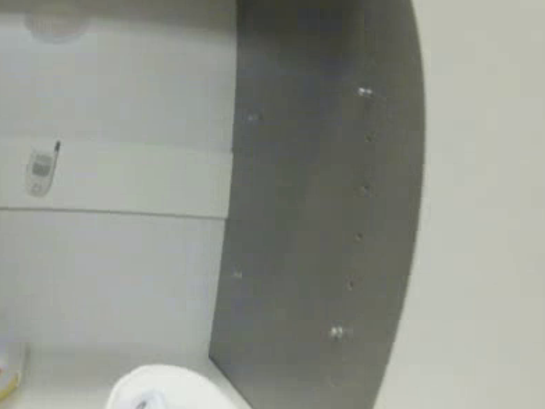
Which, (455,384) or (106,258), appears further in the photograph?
(106,258)

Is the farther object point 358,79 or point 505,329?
point 358,79

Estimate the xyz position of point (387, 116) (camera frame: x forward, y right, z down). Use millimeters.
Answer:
(243, 64, -58)

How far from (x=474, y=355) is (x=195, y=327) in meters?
0.33

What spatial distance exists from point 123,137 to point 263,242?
17.4 cm

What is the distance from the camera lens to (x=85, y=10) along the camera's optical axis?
1.298 feet

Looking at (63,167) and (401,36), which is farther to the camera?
(63,167)

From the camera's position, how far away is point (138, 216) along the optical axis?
0.42m

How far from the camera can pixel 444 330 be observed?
17.9 centimetres

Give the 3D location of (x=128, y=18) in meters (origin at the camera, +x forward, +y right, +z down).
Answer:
(0.415, -0.122, -0.224)

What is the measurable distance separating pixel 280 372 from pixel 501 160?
0.23 metres

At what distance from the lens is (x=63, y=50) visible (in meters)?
0.39

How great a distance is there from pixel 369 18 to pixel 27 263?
0.36m

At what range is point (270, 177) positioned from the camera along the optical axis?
0.37m

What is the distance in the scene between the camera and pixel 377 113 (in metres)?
0.25

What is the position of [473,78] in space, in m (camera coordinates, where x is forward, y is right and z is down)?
(0.181, 0.092, -0.069)

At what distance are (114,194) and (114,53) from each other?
0.16 metres

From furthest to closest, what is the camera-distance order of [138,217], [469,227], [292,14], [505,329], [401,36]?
[138,217] → [292,14] → [401,36] → [469,227] → [505,329]

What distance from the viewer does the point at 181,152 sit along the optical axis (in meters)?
0.43

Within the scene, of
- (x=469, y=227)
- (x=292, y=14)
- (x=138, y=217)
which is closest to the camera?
(x=469, y=227)

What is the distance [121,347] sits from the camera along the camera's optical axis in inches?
16.01

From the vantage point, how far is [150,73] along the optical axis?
42.3cm

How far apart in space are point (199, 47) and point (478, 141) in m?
0.34
